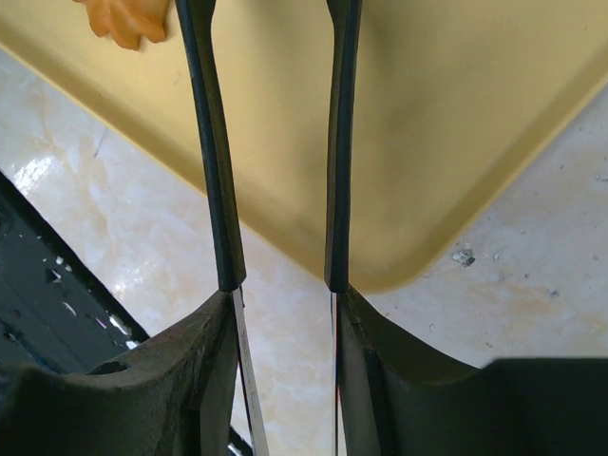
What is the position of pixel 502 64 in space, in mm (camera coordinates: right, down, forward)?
(74, -61, 153)

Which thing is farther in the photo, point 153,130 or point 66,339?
point 66,339

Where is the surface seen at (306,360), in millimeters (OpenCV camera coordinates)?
(1, 71, 220)

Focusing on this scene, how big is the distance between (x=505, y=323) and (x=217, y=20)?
186 mm

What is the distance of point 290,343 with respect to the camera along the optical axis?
0.22m

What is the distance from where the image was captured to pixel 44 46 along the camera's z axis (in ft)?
0.58

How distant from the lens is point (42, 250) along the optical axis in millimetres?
223

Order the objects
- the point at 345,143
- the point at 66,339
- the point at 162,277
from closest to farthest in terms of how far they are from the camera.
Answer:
the point at 345,143, the point at 162,277, the point at 66,339

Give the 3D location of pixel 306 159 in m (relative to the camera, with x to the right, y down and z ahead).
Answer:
(0.001, -0.030, 0.178)

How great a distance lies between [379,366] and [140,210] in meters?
0.17

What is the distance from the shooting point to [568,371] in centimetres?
3.4

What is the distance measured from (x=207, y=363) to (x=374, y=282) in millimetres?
113

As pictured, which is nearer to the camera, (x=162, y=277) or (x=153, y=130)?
(x=153, y=130)

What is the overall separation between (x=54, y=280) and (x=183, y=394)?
202mm

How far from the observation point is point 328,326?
21.1 centimetres

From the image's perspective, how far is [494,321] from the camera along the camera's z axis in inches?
7.68

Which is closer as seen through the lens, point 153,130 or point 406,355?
point 406,355

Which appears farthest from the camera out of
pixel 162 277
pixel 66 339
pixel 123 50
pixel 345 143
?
pixel 66 339

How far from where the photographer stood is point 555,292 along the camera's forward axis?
18.6 centimetres

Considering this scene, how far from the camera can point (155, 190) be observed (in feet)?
0.67

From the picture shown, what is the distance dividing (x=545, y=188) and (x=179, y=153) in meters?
0.16

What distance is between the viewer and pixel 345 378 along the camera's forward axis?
108 millimetres

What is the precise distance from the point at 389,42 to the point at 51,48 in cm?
14.5
